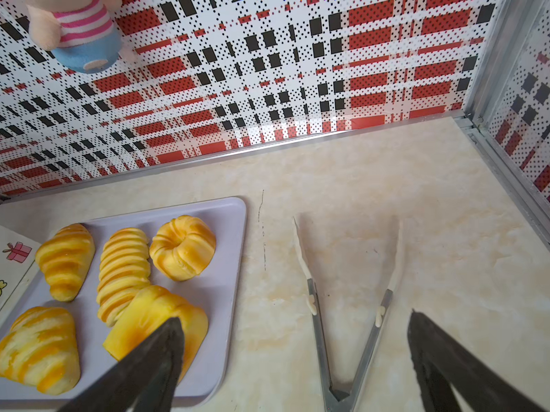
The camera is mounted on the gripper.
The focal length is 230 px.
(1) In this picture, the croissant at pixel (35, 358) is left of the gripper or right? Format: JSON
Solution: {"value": "left"}
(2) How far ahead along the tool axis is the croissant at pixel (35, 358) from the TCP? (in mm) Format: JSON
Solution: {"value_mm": 112}
